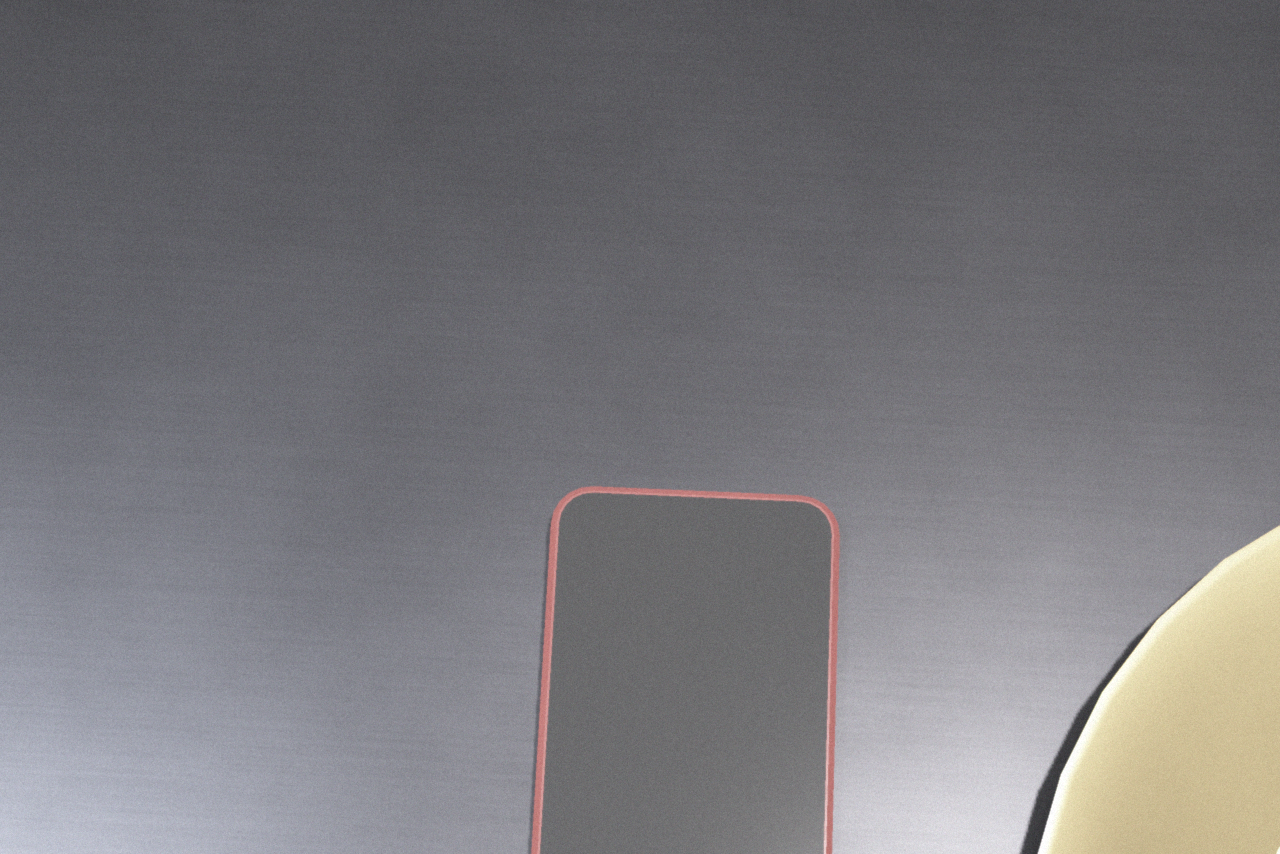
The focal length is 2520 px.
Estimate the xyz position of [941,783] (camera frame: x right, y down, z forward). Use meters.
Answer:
(0.071, 0.083, 0.589)

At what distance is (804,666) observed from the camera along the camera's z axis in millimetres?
589

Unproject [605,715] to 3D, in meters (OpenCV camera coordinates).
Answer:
(-0.008, 0.067, 0.586)

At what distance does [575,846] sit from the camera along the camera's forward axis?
1.893 ft

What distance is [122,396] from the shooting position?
2.030ft

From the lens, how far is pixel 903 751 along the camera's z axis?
1.940 ft

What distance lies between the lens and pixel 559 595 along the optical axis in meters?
0.595

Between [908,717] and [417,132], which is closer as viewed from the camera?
[908,717]

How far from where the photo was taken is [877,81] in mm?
643

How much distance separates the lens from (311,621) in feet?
1.974

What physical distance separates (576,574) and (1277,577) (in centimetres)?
16.4

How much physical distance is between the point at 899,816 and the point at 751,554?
70 millimetres

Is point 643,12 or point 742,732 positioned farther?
point 643,12

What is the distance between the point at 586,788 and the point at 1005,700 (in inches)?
3.99

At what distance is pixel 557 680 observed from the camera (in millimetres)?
589

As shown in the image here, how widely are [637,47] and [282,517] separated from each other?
0.497 feet

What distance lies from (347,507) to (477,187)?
89mm

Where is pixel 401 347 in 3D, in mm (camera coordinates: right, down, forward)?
(-59, -20, 622)

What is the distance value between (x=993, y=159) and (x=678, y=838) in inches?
7.49

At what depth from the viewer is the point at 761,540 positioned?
23.56 inches

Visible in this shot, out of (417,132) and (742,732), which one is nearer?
(742,732)
